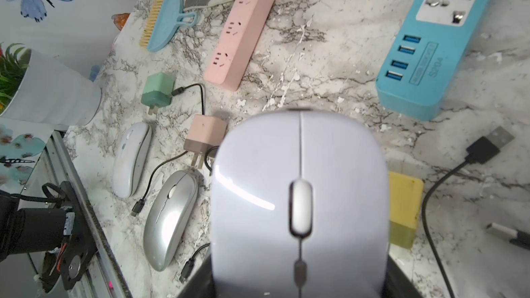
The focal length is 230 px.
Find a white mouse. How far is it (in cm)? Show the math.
Position in the image: (299, 186)
Opposite edges: (211, 223), (388, 221)
Apparent span = sqrt((388 - 211)^2 + (223 - 221)^2) = 177 px
Real span: about 5.3 cm
Depth = focal length * real span / apparent span = 230 * 5.3 / 177 = 6.9 cm
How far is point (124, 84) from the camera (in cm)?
45.9
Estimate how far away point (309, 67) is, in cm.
25.6
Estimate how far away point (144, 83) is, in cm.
42.4
